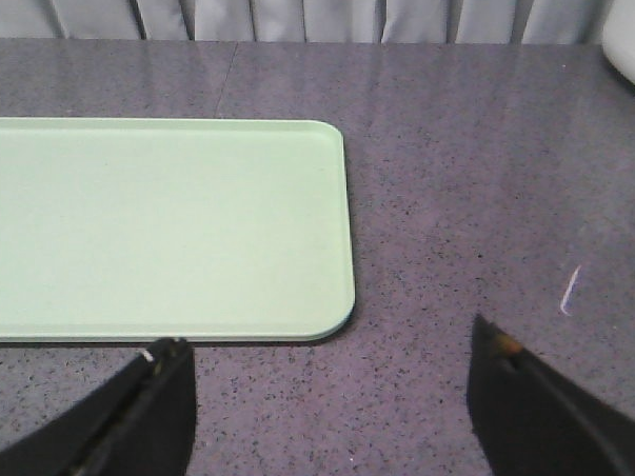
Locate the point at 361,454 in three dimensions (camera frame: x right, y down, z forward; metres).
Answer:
(0.023, 0.115, 0.278)

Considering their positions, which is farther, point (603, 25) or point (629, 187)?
point (603, 25)

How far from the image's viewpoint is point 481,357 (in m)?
0.106

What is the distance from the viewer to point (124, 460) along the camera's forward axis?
0.270ft

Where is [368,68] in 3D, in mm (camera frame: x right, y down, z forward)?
(62, -206, 631)

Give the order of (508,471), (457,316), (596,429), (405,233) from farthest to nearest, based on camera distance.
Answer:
(405,233) > (457,316) > (508,471) > (596,429)

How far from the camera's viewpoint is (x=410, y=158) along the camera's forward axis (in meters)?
0.487

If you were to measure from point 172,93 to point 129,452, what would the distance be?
1.807 feet

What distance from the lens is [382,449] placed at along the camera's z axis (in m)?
0.281

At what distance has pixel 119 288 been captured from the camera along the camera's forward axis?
36.1 centimetres

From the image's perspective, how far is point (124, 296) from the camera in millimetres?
356

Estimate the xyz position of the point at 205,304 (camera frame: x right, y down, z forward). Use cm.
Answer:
(-7.5, 4.5, 35.0)

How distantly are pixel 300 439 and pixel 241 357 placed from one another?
0.065 m

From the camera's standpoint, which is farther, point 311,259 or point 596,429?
point 311,259

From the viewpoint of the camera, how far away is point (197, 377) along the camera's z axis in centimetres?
31.2

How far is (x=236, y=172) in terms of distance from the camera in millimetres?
464

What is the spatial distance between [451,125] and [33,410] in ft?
1.426

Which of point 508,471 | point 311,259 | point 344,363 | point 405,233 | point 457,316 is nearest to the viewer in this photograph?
point 508,471

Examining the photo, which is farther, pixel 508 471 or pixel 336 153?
pixel 336 153

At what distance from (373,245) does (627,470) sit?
33.4cm

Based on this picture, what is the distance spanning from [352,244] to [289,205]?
6.8cm

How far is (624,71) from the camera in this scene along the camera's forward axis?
1.868 ft

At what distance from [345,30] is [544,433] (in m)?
0.676
